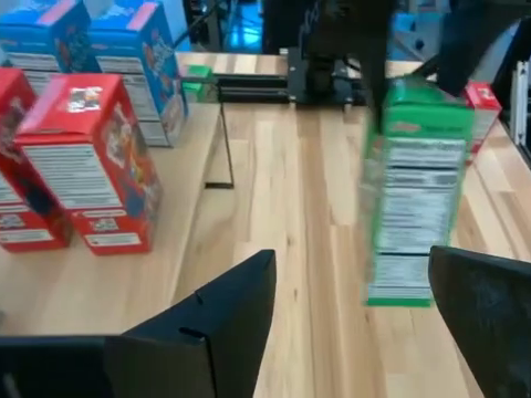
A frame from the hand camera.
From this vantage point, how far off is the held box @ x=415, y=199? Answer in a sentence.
In camera coordinates, the held box @ x=415, y=199 has a depth of 0.206 m.
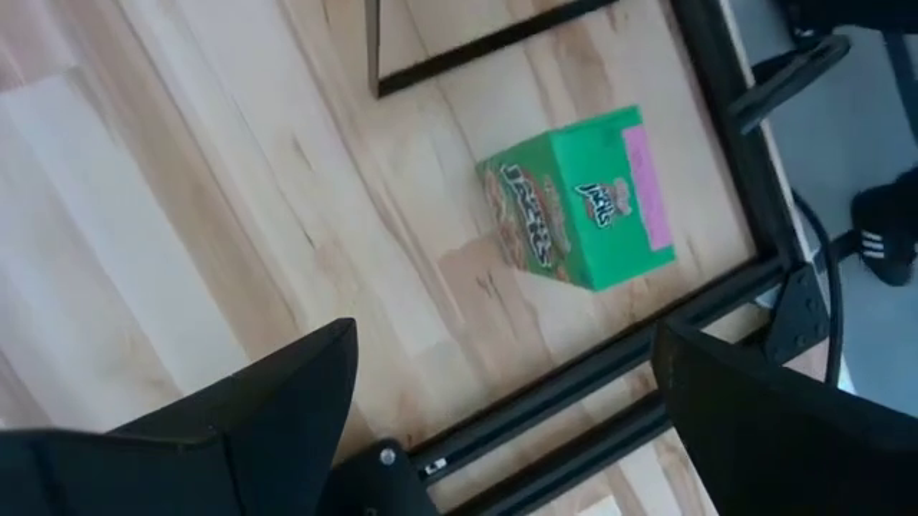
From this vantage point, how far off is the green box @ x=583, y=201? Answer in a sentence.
In camera coordinates, the green box @ x=583, y=201 has a depth of 0.194 m.
